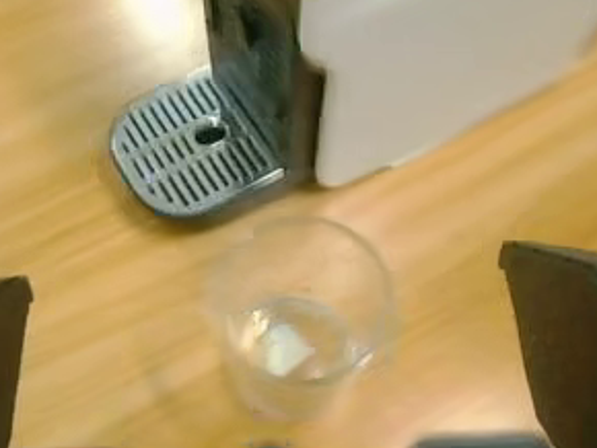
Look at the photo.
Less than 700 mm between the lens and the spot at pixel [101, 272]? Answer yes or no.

Yes

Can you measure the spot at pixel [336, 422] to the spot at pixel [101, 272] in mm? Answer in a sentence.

The distance is about 148 mm.

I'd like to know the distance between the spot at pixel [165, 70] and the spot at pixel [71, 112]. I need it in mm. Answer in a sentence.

It's about 64 mm.

